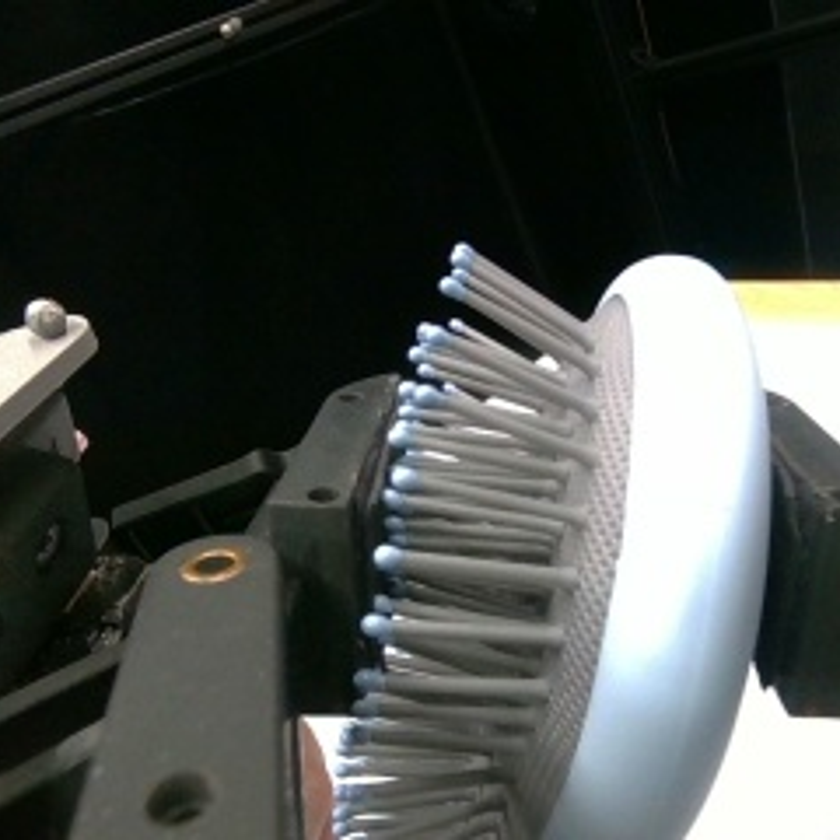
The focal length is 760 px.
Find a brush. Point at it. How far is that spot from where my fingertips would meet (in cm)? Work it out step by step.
Where the fingertips would meet: at (552, 464), depth ≈ 11.2 cm
Brush: at (561, 621), depth ≈ 7.7 cm
Forward = object depth − fingertip depth = 7.7 − 11.2 = -3.5 cm
Right of the fingertips ≈ -0.2 cm
Down from the fingertips ≈ 1.4 cm
Distance = √(forward² + right² + down²) = √((-3.5)² + (-0.2)² + 1.4²) = 3.8 cm
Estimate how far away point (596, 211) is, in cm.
155.2
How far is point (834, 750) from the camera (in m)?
0.248
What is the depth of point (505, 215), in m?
1.431
